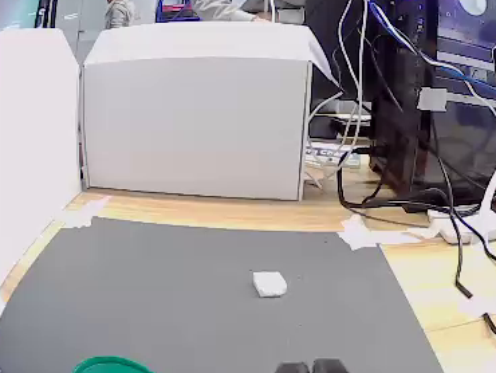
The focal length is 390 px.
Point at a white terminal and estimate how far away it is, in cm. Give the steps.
Location: (268, 285)
Edges: (252, 284), (286, 284)
Size in the image = 286 - 252 = 34 px
True size: about 3.0 cm
Distance = focal length * true size / size in the image = 390 * 3.0 / 34 = 34.4 cm
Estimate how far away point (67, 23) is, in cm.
294.3
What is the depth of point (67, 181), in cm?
43.6
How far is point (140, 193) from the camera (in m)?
0.508
